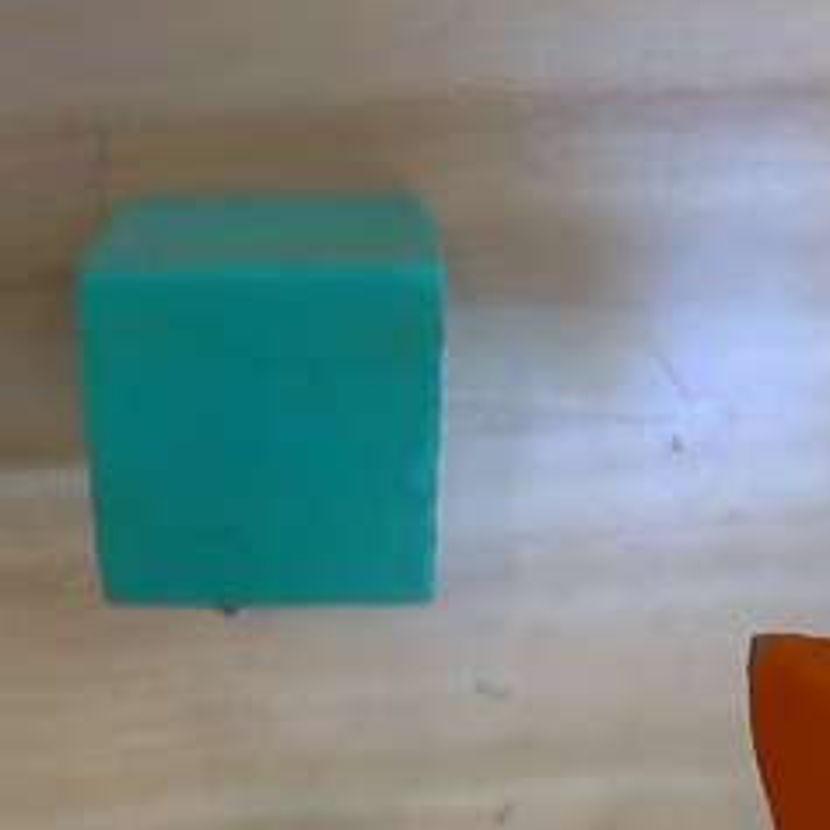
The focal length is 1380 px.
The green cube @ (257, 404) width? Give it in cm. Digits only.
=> 4
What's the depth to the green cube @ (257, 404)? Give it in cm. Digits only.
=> 15
